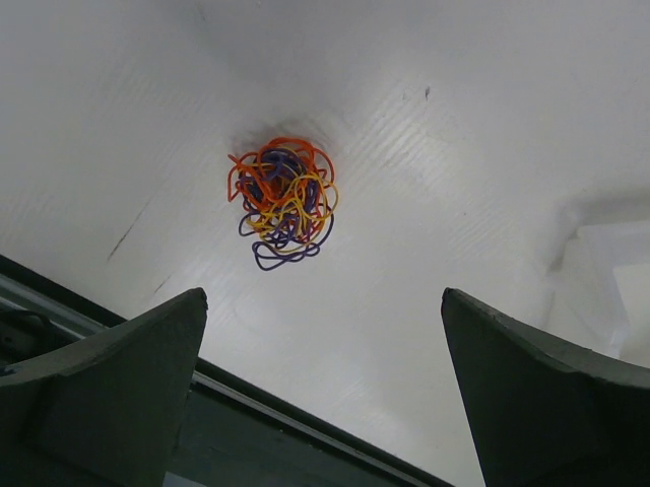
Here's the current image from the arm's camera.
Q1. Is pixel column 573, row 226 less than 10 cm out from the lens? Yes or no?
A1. No

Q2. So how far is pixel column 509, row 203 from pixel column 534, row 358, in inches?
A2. That's roughly 8.5 in.

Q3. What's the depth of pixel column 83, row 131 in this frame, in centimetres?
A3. Maybe 23.4 cm.

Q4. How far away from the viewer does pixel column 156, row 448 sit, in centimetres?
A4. Looks like 10.6 cm.

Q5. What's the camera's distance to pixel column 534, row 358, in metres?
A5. It's roughly 0.083 m from the lens.

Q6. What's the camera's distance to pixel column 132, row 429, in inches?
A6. I'd estimate 3.6 in.

